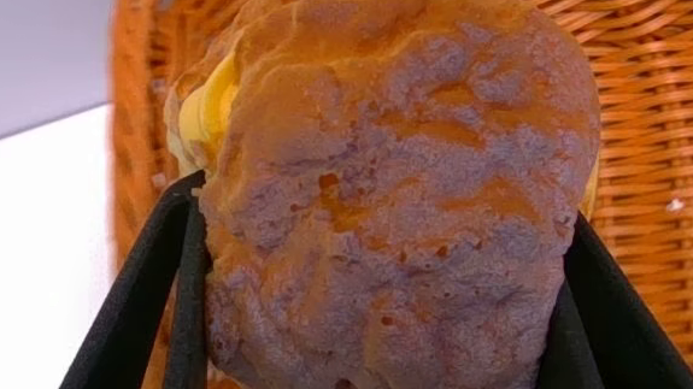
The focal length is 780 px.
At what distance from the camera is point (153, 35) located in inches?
8.40

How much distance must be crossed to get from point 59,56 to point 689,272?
0.227 m

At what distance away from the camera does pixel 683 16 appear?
0.245m

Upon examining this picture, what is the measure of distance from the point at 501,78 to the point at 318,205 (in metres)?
0.029

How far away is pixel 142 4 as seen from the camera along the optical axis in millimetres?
213

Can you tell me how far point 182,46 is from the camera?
0.719 feet

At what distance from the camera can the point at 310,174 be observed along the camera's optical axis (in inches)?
4.04

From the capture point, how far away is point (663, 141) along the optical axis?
0.798 ft

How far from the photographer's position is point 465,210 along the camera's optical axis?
0.324ft

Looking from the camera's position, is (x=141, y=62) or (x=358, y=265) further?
(x=141, y=62)

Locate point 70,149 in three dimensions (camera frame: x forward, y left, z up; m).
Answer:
(0.330, 0.119, 0.019)

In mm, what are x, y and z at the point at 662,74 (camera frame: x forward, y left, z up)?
(248, -96, 37)

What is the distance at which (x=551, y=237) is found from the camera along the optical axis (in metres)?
0.101

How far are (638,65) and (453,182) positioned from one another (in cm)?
17.4

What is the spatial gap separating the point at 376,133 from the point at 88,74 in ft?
0.763

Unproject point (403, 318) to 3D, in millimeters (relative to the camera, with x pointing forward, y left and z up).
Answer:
(99, -7, -16)

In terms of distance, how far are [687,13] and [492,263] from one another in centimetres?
18.1

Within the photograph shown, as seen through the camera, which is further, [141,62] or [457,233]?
[141,62]

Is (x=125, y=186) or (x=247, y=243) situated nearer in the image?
(x=247, y=243)

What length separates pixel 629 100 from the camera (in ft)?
0.818
